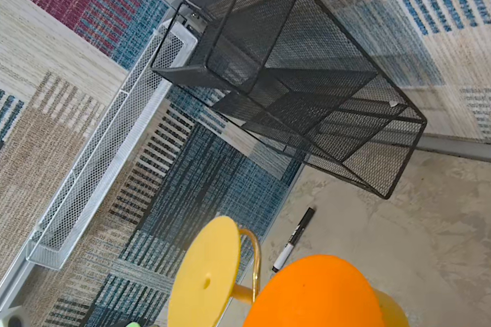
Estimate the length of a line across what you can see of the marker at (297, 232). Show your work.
Real size ≈ 14.8 cm
Opposite edges: (274, 272), (312, 207)
Apparent size = √((312 - 274)² + (272 - 207)²) = 75 px
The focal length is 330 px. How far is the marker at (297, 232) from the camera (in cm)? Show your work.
Depth = focal length × real size / apparent size = 330 × 14.8 / 75 = 65.1 cm
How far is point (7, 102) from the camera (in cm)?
55.4
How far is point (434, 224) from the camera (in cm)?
49.3
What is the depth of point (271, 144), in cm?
83.1
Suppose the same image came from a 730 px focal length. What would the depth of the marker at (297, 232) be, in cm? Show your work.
Depth = focal length × real size / apparent size = 730 × 14.8 / 75 = 144.1 cm
